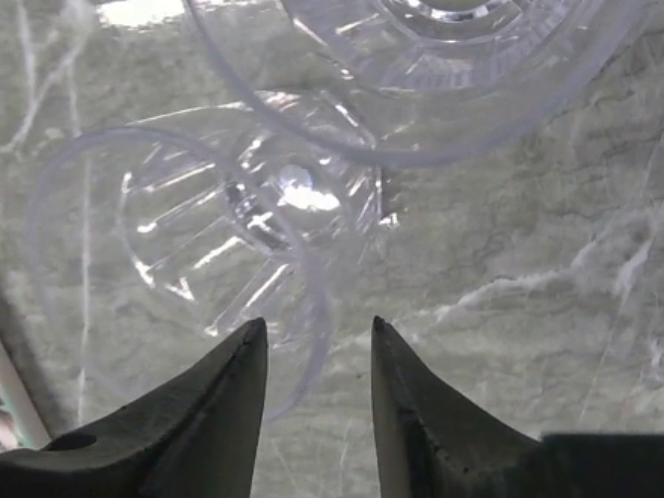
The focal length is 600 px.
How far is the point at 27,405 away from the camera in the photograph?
32.5 centimetres

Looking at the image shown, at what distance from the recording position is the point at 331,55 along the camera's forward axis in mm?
197

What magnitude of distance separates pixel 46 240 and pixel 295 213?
129mm

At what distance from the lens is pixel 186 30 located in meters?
0.210

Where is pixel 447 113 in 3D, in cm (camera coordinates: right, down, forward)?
(3.7, -4.4, 19.3)

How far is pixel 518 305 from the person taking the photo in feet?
0.699

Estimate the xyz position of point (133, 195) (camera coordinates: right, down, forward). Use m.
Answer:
(-0.083, -0.022, 0.249)

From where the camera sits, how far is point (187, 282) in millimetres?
259

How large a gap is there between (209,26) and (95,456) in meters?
0.175

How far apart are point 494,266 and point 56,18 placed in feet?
0.614

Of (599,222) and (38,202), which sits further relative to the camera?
(38,202)

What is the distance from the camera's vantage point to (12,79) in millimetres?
244

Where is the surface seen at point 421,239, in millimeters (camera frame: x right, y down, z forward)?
(32, -3, 214)

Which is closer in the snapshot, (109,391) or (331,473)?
(331,473)

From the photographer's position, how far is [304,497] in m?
0.293

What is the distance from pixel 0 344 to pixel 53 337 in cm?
3.5

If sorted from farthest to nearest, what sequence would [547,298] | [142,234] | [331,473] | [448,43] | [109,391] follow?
[109,391] > [331,473] > [142,234] > [547,298] > [448,43]

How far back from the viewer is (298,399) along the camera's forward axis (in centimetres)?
26.7

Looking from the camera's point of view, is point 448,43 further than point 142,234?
No

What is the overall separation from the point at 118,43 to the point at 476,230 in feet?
0.484

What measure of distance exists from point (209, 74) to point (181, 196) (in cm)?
5.2

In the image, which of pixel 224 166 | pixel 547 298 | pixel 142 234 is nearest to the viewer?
pixel 547 298

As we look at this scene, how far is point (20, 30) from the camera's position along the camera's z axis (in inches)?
9.18
